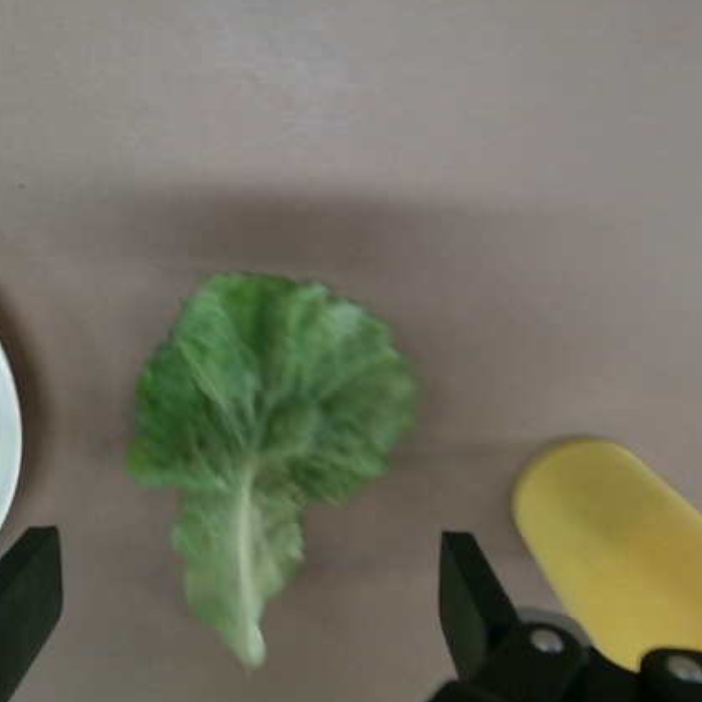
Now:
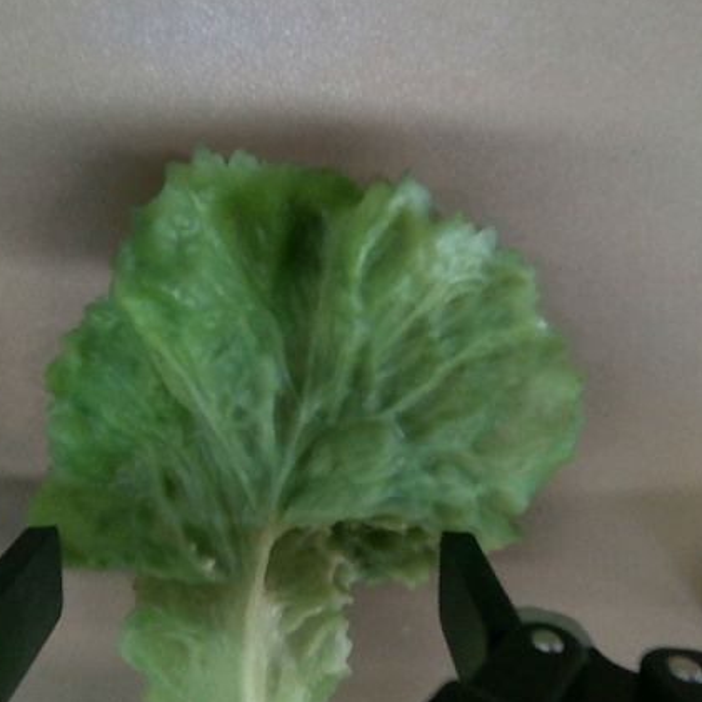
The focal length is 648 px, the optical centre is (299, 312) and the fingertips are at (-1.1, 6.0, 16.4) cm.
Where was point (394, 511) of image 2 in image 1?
[318, 452]
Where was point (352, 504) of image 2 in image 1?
[296, 448]
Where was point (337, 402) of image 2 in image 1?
[286, 394]
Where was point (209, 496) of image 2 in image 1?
[220, 445]
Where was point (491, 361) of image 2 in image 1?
[367, 372]
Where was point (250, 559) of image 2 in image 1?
[243, 480]
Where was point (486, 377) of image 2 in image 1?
[365, 380]
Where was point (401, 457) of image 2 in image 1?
[319, 422]
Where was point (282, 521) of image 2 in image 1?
[259, 458]
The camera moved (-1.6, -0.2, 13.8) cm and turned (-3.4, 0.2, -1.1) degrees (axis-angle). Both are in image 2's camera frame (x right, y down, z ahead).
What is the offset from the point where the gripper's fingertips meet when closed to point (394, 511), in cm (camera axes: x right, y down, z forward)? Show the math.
Match in image 1: (318, 452)
Lens distortion: small
Without the rotation = (318, 452) rotated by (3.4, -0.2, 1.1) degrees = (313, 413)
Disparity in y = 413 − 511 = -98 px
Pixels from centre = 413 − 312 = 101 px
Depth = (focal length × move down − pixels from centre × move ahead) ÷ disparity = (648 × (-0.2) − 101 × 13.8) ÷ (-98) = (-129.6 − 1393.8) ÷ (-98) = -1523.4 ÷ (-98) = 15.5 cm
Right of the camera = (x − centre x) × depth ÷ focal length = (394 − 299) × 15.5 ÷ 648 = 2.3 cm
Down from the camera = (y − centre y) × depth ÷ focal length = (511 − 312) × 15.5 ÷ 648 = 4.8 cm
From the fingertips = (right, down, depth) − fingertips = (2.3, 4.8, 15.5) − (-1.1, 6.0, 16.4) = (3.4, -1.2, -0.9) cm
Between the fingers? maybe
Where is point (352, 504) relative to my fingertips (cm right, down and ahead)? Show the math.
Match in image 1: (296, 448)
Lens distortion: small
Without the rotation = (296, 448) rotated by (3.4, -0.2, 1.1) degrees = (292, 408)
Disparity in y = 408 − 504 = -96 px
Pixels from centre = 408 − 312 = 96 px
Depth = (focal length × move down − pixels from centre × move ahead) ÷ disparity = (648 × (-0.2) − 96 × 13.8) ÷ (-96) = (-129.6 − 1324.8) ÷ (-96) = -1454.4 ÷ (-96) = 15.2 cm
Right of the camera = (x − centre x) × depth ÷ focal length = (352 − 299) × 15.2 ÷ 648 = 1.2 cm
Down from the camera = (y − centre y) × depth ÷ focal length = (504 − 312) × 15.2 ÷ 648 = 4.5 cm
From the fingertips = (right, down, depth) − fingertips = (1.2, 4.5, 15.2) − (-1.1, 6.0, 16.4) = (2.3, -1.5, -1.2) cm
Between the fingers? maybe
